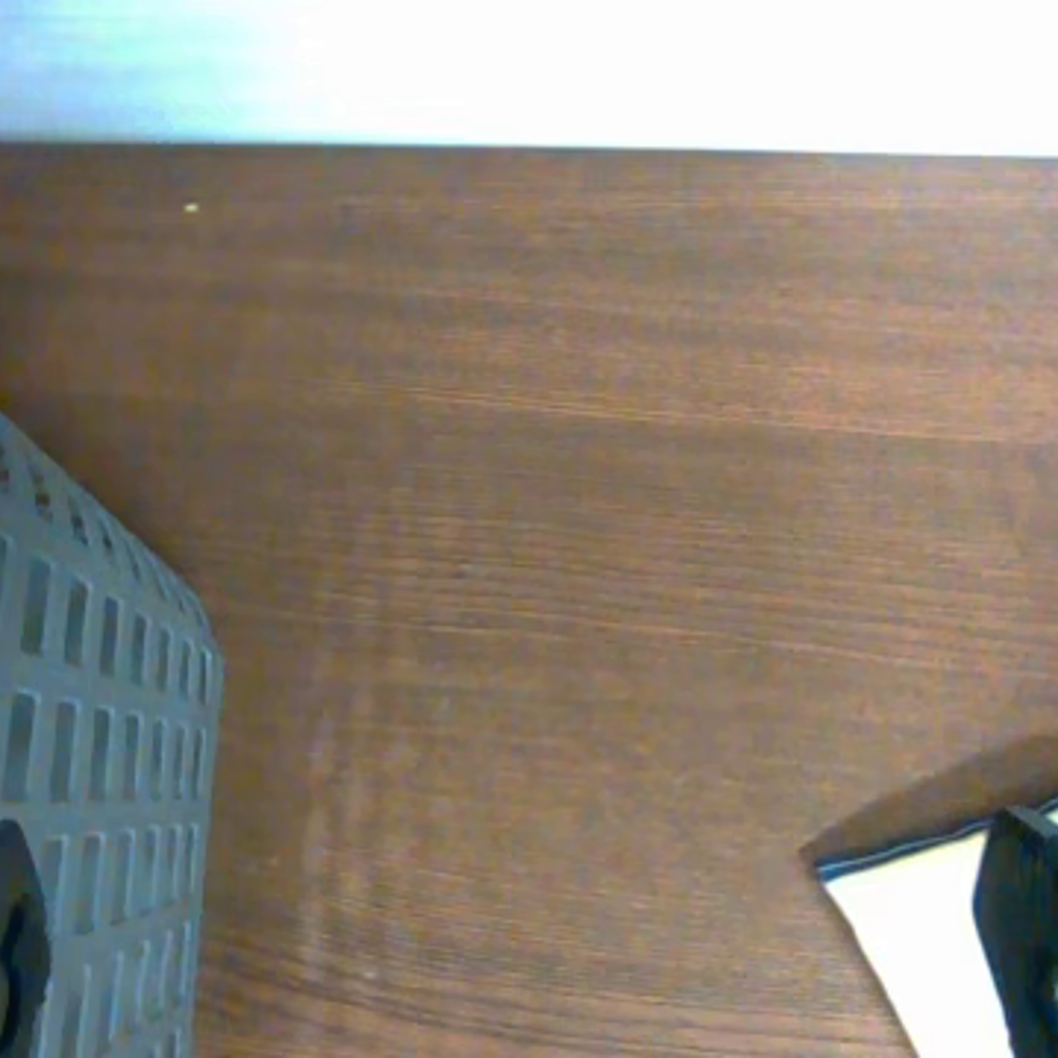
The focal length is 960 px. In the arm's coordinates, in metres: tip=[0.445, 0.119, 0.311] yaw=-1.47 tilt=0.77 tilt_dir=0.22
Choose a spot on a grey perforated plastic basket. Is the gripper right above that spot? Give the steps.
Grey perforated plastic basket: pixel (13, 627)
Where the gripper would land: (599, 840)
Offset right in the picture: about -0.143 m
Offset up in the picture: about 0.052 m
Picture right, in the arm's axes = (cos(yaw), sin(yaw)) = (cos(-1.47), sin(-1.47)) = (0.101, -0.995)
Picture up, in the arm's axes = (-sin(yaw), cos(yaw)) = (0.995, 0.101)
Move = offset right * picture right + offset up * picture up = -0.143 * (0.101, -0.995) + 0.052 * (0.995, 0.101) = (0.037, 0.148) m
Target = tip + move = (0.445, 0.119) + (0.037, 0.148) = (0.482, 0.267) m
Distance to move = sqrt(0.037^2 + 0.148^2) = 0.153 m
Lined up (within 0.02 m)? 0.153 >= 0.02, so no
